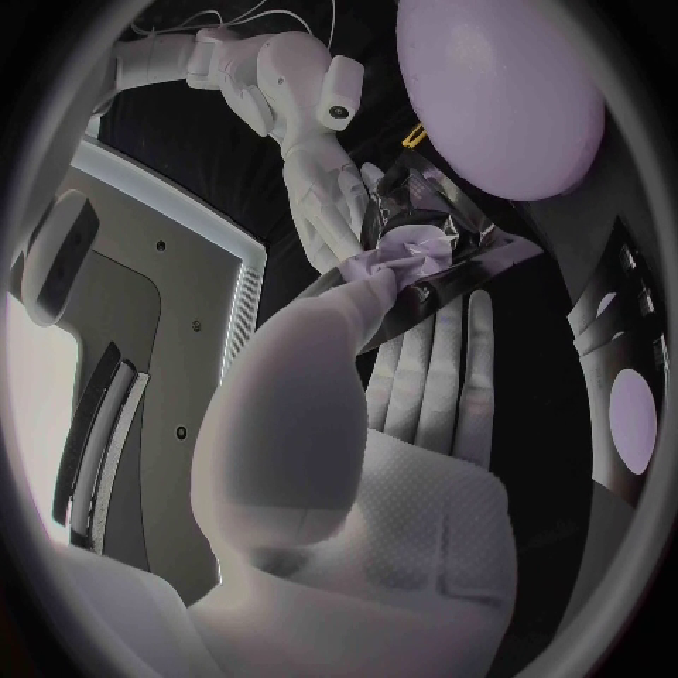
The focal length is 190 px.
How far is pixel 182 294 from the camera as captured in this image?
1.00 m

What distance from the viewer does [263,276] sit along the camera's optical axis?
1.56 meters

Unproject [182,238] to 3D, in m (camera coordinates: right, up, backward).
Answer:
(-1.153, 0.596, -1.031)

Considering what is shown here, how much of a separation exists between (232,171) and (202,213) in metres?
0.40

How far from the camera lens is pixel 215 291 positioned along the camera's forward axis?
3.949ft

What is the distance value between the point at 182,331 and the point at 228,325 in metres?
0.34

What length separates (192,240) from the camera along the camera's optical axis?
108.9 centimetres

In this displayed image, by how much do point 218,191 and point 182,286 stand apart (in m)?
0.65

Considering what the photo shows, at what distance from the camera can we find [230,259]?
133.7 cm

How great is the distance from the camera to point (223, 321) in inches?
48.46

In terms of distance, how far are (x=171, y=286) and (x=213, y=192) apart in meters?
0.68

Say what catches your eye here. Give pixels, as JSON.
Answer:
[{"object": "mask", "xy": [407, 263]}]

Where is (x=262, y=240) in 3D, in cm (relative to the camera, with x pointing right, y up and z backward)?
(-73.6, 73.7, -159.2)

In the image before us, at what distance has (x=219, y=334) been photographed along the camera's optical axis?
1.19 meters

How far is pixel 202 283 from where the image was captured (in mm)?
1127
